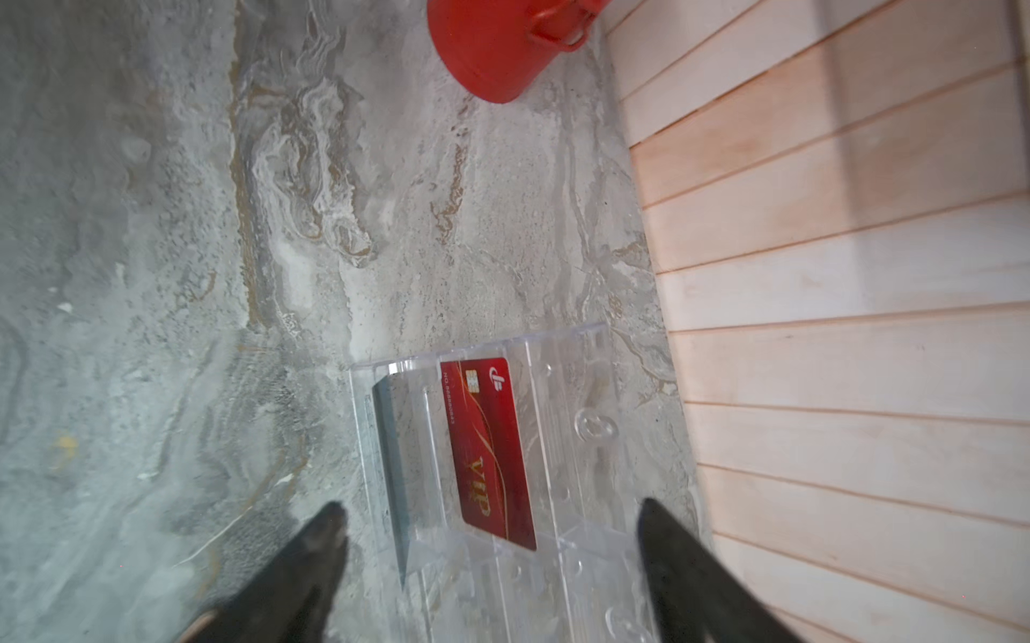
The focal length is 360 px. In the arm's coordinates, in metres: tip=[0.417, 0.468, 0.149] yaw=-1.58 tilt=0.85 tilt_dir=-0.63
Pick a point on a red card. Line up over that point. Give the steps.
Red card: pixel (490, 445)
Going straight down, the gripper lands at: (367, 452)
Error right in the image ≈ 0.044 m
Error up in the image ≈ 0.007 m
Image right, in the arm's axes = (cos(yaw), sin(yaw)) = (cos(-1.58), sin(-1.58)) = (-0.009, -1.000)
Image up, in the arm's axes = (-sin(yaw), cos(yaw)) = (1.000, -0.009)
Move = error right × image right + error up × image up = 0.044 × (-0.009, -1.000) + 0.007 × (1.000, -0.009) = (0.007, -0.044) m
Goal = tip + move = (0.417, 0.468) + (0.007, -0.044) = (0.424, 0.424) m
Distance to move = √(0.007² + (-0.044)²) = 0.045 m
Lined up already (within 0.02 m)? 0.045 ≥ 0.02, so no
